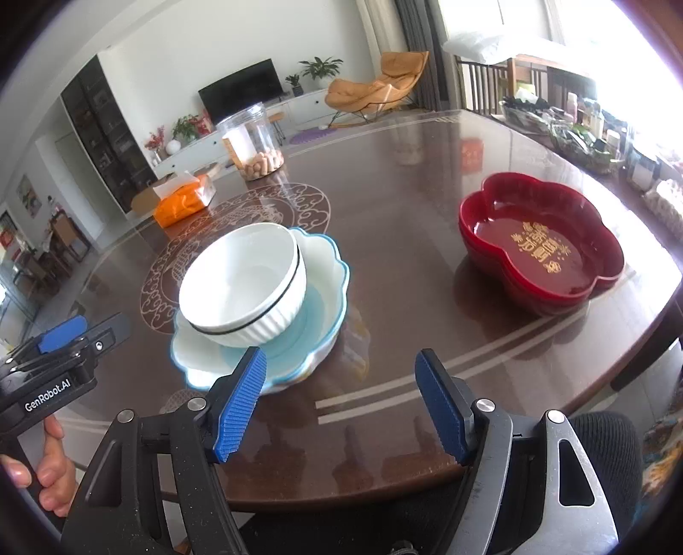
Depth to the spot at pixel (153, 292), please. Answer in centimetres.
Depth: 36.5 cm.

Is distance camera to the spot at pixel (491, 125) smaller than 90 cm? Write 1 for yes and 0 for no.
1

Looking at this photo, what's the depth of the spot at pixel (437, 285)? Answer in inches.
I'd estimate 9.4 in.

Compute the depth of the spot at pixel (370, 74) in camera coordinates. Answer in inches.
Approximately 87.0 in.

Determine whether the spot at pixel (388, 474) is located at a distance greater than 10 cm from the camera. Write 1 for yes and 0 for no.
1

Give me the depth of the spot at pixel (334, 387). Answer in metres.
Depth: 0.200 m.

